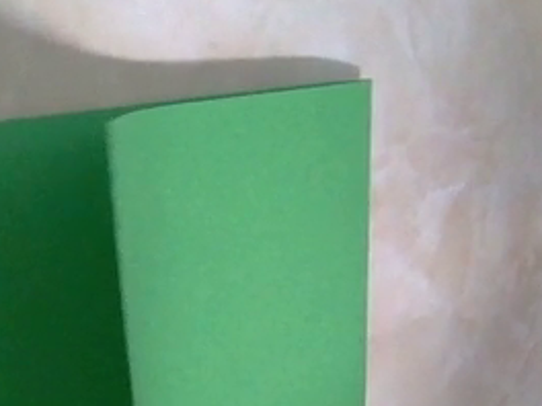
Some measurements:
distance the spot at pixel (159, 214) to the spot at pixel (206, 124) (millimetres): 15
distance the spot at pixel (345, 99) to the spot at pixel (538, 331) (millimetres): 146
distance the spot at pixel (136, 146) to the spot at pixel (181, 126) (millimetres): 9
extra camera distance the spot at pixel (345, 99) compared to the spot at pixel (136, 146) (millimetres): 43
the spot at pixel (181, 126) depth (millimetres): 110
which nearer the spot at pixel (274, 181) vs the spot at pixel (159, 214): spot at pixel (159, 214)
